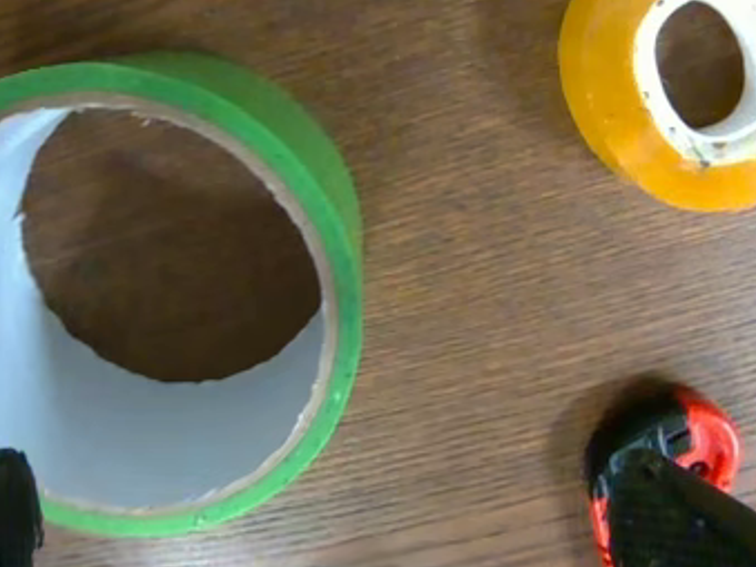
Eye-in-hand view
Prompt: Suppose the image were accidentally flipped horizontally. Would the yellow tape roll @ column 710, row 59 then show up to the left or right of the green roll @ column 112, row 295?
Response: left

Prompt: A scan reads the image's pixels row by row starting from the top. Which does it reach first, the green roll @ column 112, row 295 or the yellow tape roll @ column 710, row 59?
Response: the yellow tape roll

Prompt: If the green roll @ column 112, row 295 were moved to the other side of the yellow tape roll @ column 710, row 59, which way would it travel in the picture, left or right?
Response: right

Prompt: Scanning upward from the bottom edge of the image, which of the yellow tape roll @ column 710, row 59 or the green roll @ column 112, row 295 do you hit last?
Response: the yellow tape roll

